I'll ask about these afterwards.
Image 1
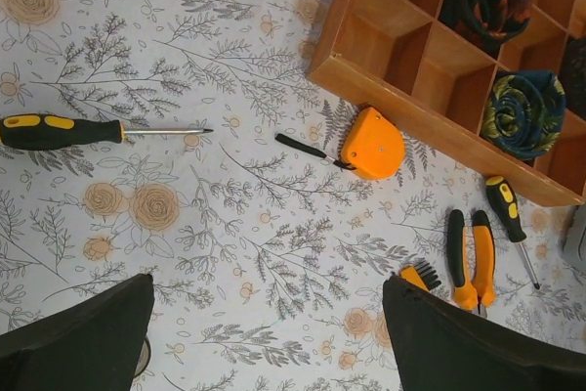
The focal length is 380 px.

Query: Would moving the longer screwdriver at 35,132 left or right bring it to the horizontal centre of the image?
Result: right
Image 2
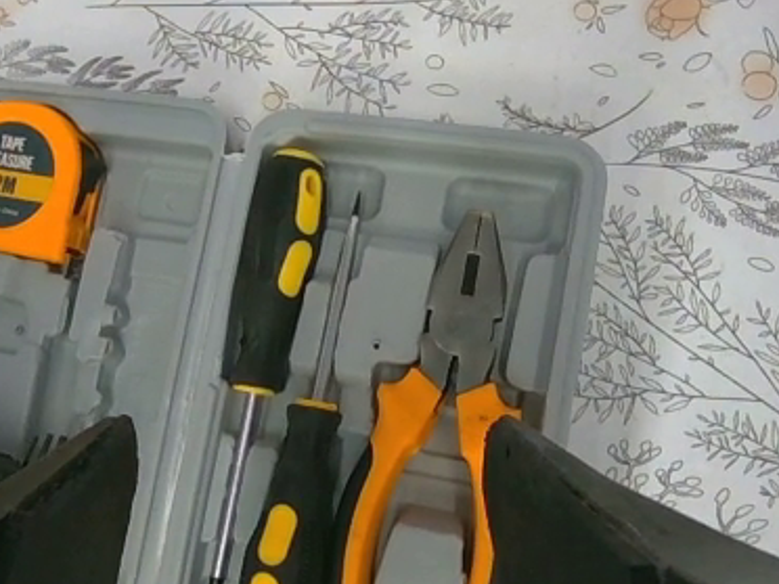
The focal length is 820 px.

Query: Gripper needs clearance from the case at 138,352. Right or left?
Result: right
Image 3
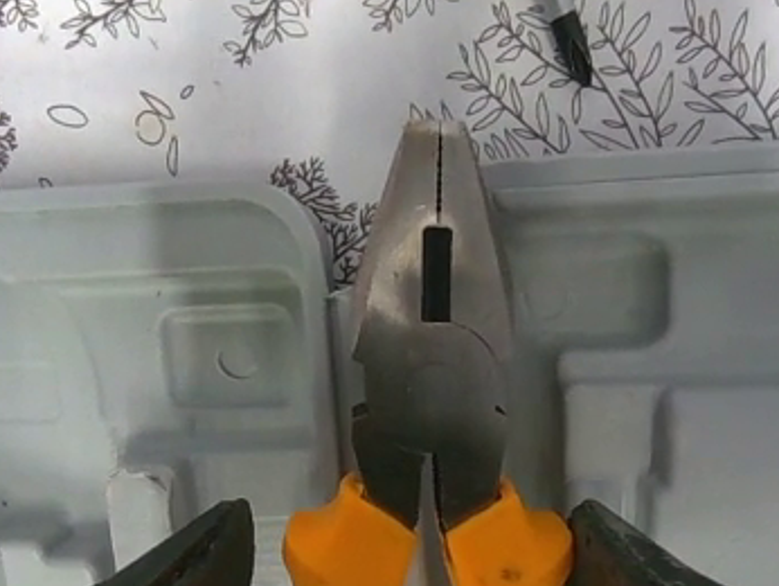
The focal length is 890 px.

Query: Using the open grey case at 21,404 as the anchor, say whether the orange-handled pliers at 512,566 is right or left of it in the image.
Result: right
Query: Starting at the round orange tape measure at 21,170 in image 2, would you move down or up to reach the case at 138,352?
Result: down
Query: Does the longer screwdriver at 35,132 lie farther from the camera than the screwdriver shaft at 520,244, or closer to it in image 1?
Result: closer
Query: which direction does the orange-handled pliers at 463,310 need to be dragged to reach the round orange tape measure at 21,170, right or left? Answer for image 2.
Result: left
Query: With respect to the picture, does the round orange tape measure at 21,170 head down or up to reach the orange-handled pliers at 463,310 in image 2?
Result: down
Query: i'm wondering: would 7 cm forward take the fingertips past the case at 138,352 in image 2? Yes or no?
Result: no
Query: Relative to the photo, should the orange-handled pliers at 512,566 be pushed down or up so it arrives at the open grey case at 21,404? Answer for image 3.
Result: up
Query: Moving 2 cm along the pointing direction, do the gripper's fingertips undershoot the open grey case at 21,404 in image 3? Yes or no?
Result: yes
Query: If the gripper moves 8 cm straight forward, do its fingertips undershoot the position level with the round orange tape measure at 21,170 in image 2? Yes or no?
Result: yes
